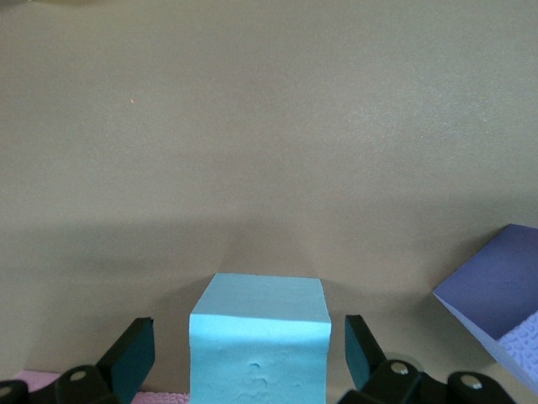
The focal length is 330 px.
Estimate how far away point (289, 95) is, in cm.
18.3
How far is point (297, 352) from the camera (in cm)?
13.4
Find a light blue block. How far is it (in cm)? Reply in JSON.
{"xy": [261, 328], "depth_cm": 13.3}
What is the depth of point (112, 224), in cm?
19.3
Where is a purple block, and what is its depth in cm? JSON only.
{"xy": [490, 294], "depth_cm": 15.5}
